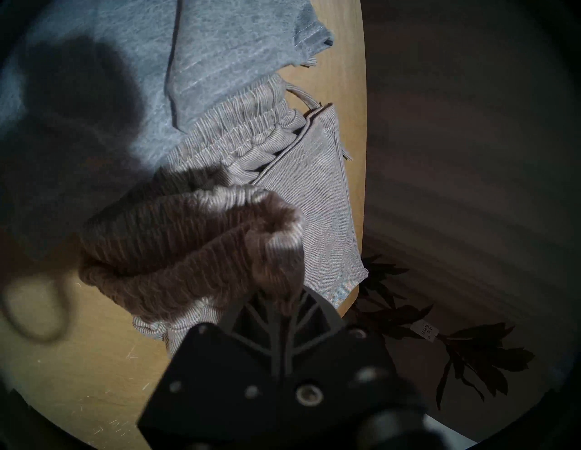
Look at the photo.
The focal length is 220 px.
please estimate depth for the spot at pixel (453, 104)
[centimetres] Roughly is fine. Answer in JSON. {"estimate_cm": 57}
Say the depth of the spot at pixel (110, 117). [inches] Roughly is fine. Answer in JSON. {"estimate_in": 3}
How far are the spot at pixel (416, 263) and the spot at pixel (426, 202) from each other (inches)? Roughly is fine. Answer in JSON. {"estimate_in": 17}
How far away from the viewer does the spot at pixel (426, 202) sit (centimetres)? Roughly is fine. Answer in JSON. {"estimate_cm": 85}
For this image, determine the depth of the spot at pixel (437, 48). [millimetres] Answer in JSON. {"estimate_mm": 495}
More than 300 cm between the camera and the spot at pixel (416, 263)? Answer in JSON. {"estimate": false}
